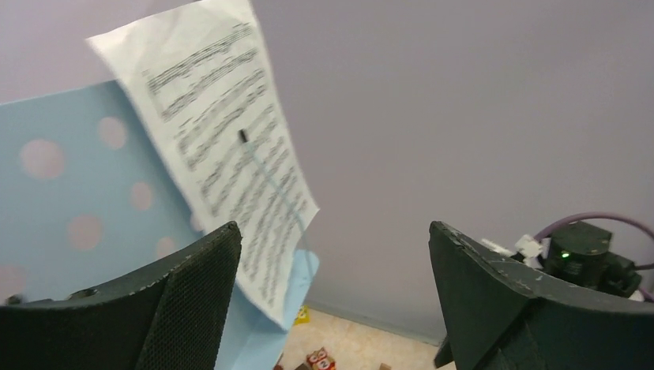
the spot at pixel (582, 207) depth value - 65.5 cm
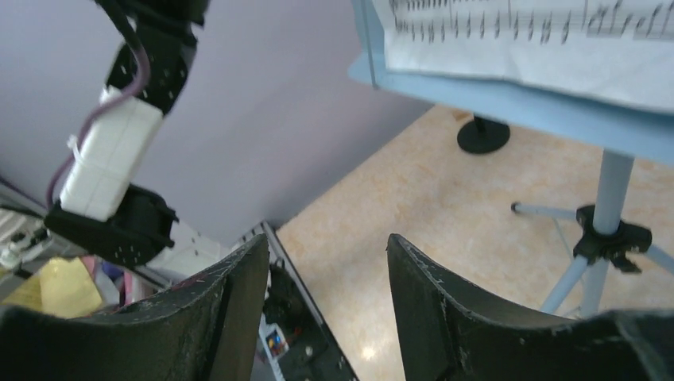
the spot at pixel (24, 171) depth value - 62.7 cm
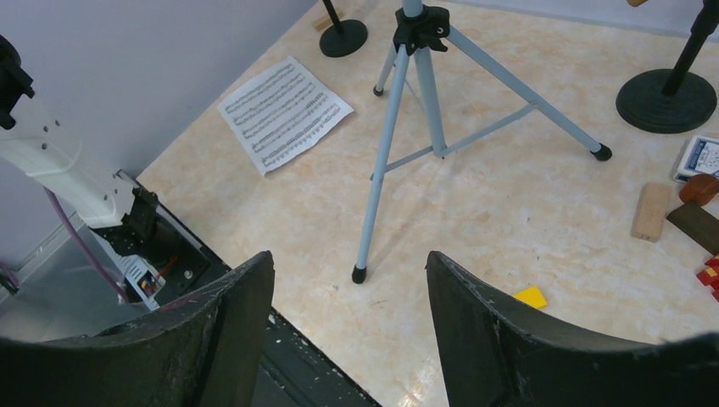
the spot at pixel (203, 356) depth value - 7.9 cm
